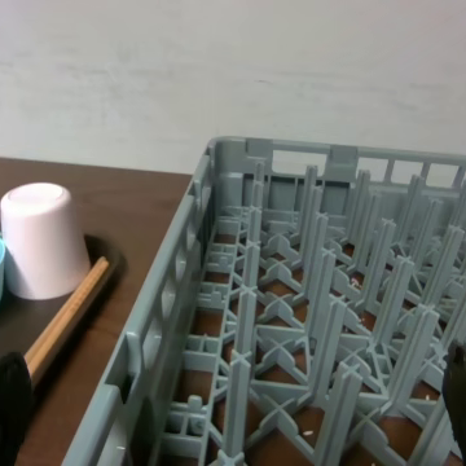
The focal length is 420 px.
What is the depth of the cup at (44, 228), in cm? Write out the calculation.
Physical size ≈ 10.0 cm
Opposite edges: (40, 182), (50, 298)
Apparent size = sqrt((50 - 40)^2 + (298 - 182)^2) = 116 px
Distance from the camera = focal length * physical size / apparent size = 420 * 10.0 / 116 = 36.2 cm
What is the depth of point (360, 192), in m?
0.444
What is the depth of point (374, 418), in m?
0.264
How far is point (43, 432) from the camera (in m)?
0.258
